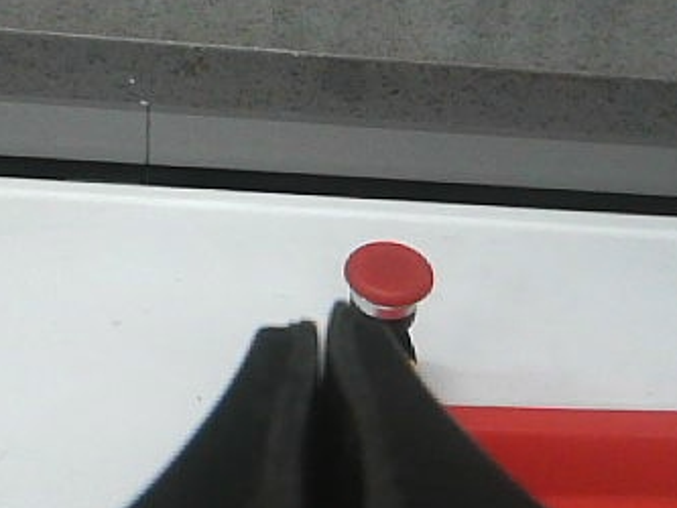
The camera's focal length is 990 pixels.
[request] Is point 118,181 nearer to the camera than point 175,397, or the other way round?
1: point 175,397 2: point 118,181
[reply] 1
[request] Depth check: which is nearer the camera, point 387,358 or point 204,318?
1: point 387,358 2: point 204,318
[reply] 1
[request] Estimate how far from the lens point 423,338 is.
1: 74.2 cm 2: 50.9 cm
[reply] 2
[request] How far back from the lens is point 572,248?
1: 37.7 cm 2: 57.8 cm
[reply] 2
[request] how far away is point 387,358 from point 204,318
1: 40.2 cm 2: 10.8 cm 3: 20.8 cm
[reply] 1
[request] Please report the distance between the lens and point 305,372.
1: 5.1 cm 2: 10.9 cm
[reply] 2
